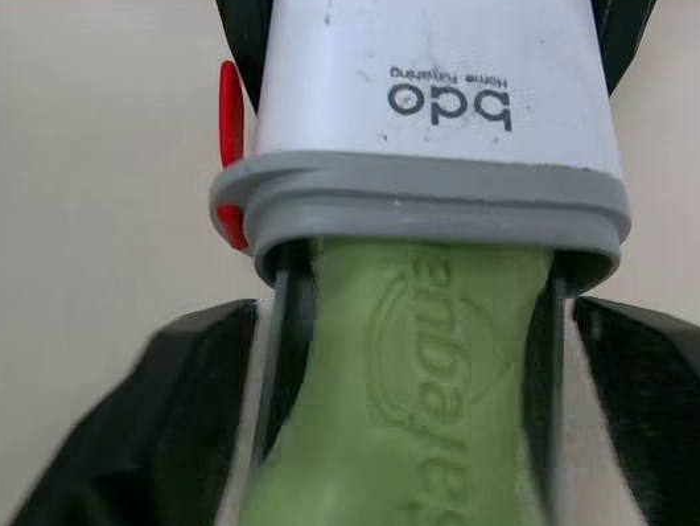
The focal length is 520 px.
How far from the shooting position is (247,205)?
0.264 feet

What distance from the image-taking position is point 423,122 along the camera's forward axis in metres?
0.08

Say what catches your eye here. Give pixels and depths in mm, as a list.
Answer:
- green soap bar (404,398): 67 mm

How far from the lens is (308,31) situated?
0.09 metres

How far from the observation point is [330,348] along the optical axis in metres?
0.07

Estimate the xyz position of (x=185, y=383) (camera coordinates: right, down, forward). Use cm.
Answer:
(-2.2, 1.6, 7.0)

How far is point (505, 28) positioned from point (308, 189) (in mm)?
47

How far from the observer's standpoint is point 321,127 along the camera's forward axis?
0.08 meters

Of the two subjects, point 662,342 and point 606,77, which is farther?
point 606,77

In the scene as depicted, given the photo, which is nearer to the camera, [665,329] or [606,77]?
[665,329]

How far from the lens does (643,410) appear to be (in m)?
0.07

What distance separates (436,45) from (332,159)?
2.9 cm

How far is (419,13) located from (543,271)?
0.05 metres

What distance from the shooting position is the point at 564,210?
74 mm

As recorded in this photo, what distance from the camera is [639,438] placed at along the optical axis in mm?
76

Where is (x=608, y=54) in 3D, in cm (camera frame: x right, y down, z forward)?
(5.3, -4.2, 10.4)
